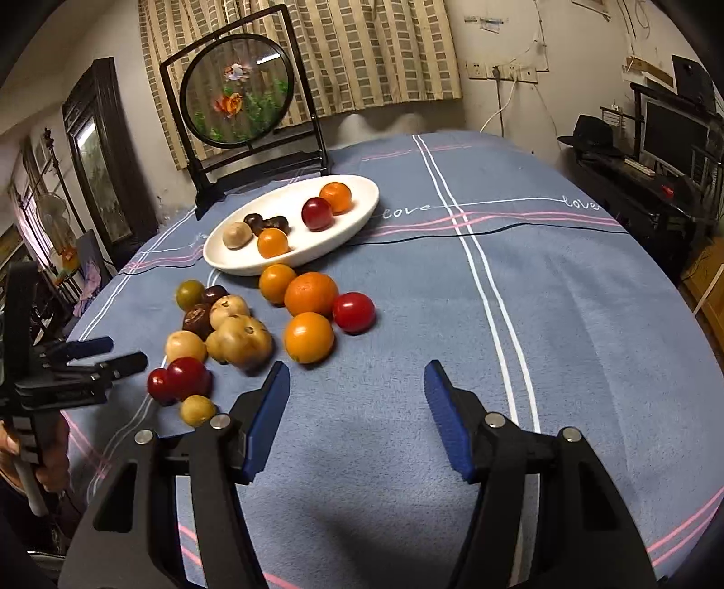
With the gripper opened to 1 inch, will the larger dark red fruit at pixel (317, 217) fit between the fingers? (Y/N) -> N
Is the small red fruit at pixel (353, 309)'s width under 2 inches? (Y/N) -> Y
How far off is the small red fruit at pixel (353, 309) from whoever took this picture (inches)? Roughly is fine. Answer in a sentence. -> The small red fruit at pixel (353, 309) is at a depth of 8 inches.
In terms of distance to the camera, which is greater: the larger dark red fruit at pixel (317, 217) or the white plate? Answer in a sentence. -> Of the larger dark red fruit at pixel (317, 217) and the white plate, the more distant from the viewpoint is the white plate.
